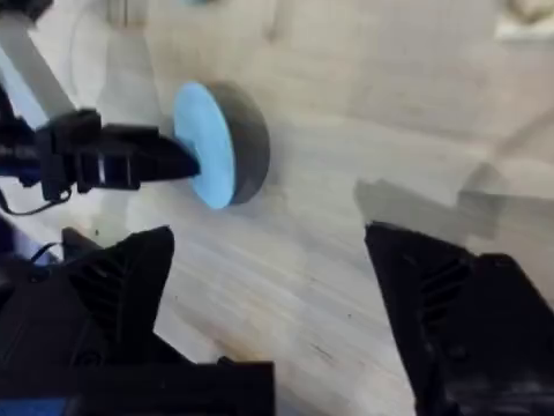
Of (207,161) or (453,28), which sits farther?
(207,161)

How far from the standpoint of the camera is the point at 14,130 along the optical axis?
0.365 metres

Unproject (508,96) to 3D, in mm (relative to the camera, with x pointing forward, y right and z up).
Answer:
(244, 132, 64)

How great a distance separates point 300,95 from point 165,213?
218 millimetres

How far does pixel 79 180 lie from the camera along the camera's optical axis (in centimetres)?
36.1

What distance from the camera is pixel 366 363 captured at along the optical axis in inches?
13.36

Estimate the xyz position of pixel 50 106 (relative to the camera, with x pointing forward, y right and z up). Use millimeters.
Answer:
(359, -196, 88)

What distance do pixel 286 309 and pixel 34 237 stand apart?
1.763ft

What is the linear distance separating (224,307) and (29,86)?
270 mm

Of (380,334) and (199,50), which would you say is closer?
(380,334)

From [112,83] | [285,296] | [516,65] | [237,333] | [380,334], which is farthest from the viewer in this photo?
[112,83]

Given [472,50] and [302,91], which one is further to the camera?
[302,91]

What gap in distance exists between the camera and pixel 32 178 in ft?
1.242

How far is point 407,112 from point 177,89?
0.772 feet

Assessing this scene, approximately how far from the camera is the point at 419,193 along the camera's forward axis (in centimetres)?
28.6

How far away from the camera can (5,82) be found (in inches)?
13.45

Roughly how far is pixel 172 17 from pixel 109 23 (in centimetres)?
11.0

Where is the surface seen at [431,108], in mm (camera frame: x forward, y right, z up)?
(271, 98, 64)

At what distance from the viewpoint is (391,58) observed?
0.280 meters

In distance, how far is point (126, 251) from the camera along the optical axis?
16.4 centimetres

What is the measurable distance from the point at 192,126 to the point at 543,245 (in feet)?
0.947

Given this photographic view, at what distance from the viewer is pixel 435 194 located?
0.279 m

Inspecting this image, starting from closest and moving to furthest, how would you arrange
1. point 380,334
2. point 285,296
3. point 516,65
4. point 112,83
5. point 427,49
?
point 516,65
point 427,49
point 380,334
point 285,296
point 112,83
